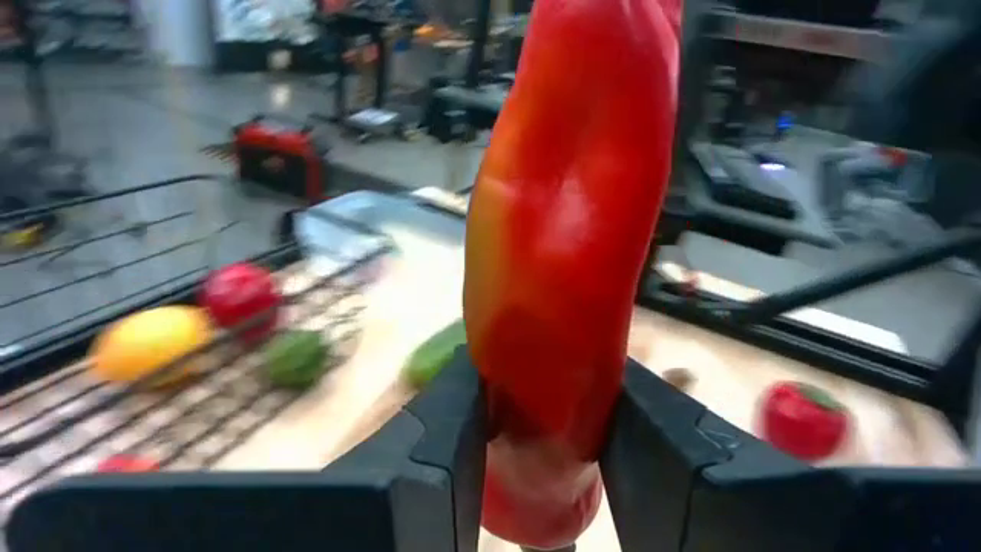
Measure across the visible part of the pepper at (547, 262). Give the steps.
Actual size ≈ 2.9 cm
Edges: (466, 245), (639, 281)
Apparent size = √((639 − 466)² + (281 − 245)²) = 177 px
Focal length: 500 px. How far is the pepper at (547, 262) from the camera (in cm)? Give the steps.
Depth = focal length × actual size / apparent size = 500 × 2.9 / 177 = 8.2 cm
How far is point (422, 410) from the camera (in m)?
0.075
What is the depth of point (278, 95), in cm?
490.9
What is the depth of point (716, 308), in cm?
61.9
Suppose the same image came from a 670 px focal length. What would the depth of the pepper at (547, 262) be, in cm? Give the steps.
Depth = focal length × actual size / apparent size = 670 × 2.9 / 177 = 11.0 cm
